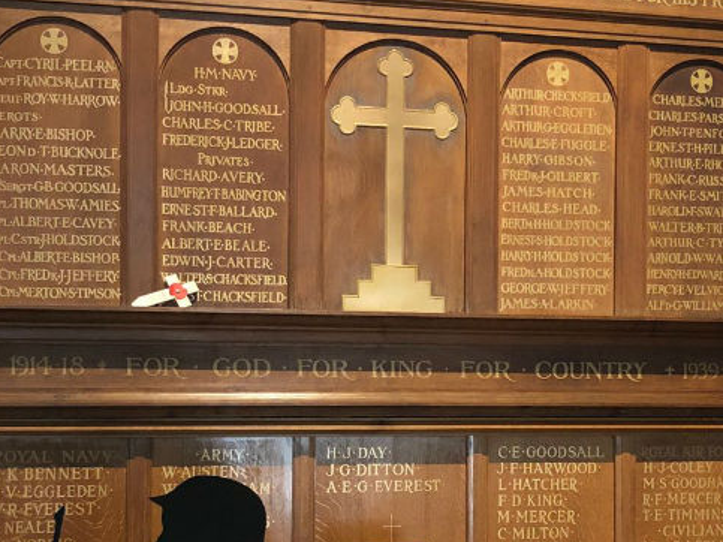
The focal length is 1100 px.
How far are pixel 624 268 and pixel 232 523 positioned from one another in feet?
4.68

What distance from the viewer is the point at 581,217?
311cm

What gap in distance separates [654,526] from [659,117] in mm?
1186

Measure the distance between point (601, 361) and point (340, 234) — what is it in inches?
32.5

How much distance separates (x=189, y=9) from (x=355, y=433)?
122 centimetres

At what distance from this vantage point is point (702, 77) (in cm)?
320

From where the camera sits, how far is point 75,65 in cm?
299

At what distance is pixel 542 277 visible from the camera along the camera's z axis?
10.1 feet

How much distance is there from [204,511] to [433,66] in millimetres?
1470

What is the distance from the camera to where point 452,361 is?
9.94 ft

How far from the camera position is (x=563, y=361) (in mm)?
3077

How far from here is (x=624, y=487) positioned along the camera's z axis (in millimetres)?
3042

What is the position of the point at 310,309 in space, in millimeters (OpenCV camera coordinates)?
(-135, 104, 2978)

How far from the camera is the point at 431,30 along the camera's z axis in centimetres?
309

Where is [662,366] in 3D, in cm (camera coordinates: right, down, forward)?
(87, 27, 311)

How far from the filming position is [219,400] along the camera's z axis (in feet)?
9.49

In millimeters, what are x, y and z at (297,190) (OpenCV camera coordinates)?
(-172, -216, 3011)

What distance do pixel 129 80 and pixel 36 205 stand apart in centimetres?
41
